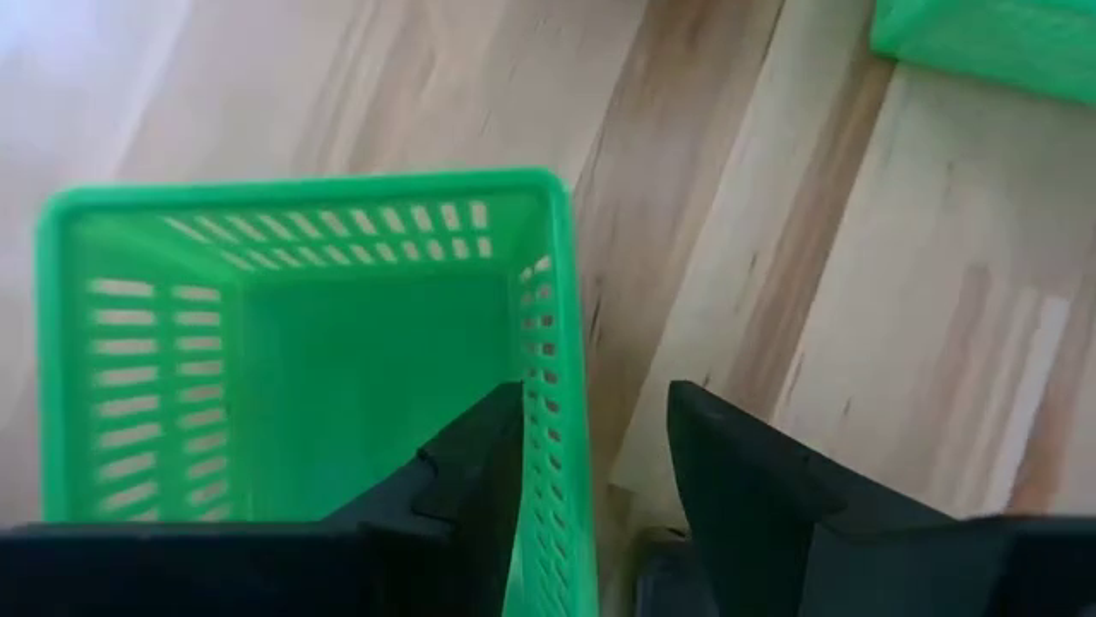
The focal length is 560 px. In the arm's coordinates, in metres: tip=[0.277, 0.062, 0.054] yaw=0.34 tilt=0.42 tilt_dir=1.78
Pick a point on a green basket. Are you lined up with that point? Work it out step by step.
Green basket: at (326, 343)
Where the gripper would land: (598, 407)
Offset right in the image ≈ -0.076 m
Offset up in the image ≈ 0.013 m
Image right, in the arm's axes = (cos(yaw), sin(yaw)) = (cos(0.34), sin(0.34)) = (0.943, 0.333)
Image up, in the arm's axes = (-sin(yaw), cos(yaw)) = (-0.333, 0.943)
Move = offset right × image right + offset up × image up = -0.076 × (0.943, 0.333) + 0.013 × (-0.333, 0.943) = (-0.076, -0.013) m
Target = tip + move = (0.277, 0.062) + (-0.076, -0.013) = (0.201, 0.049) m
Length of the move = √((-0.076)² + (-0.013)²) = 0.077 m
Lined up (within 0.02 m)? 0.077 ≥ 0.02, so no
